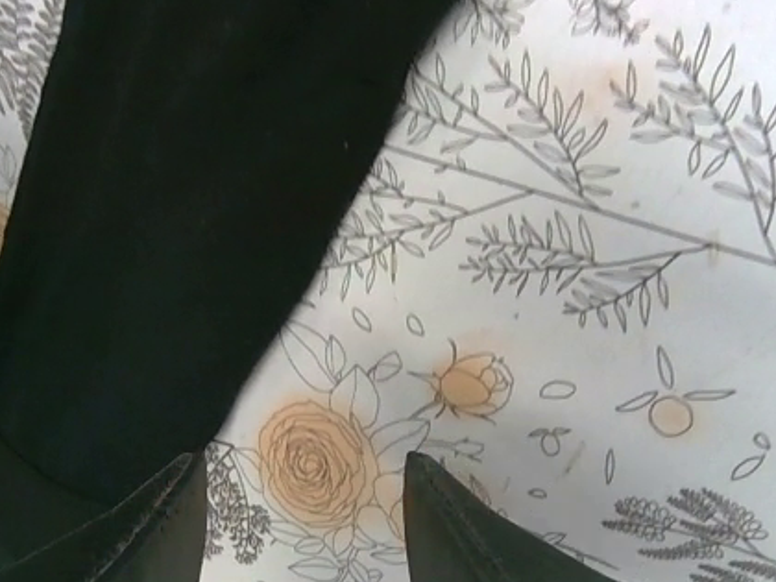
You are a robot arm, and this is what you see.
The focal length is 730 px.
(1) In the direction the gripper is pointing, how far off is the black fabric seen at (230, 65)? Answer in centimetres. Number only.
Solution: 10.2
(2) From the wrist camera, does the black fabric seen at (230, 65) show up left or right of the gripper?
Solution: left
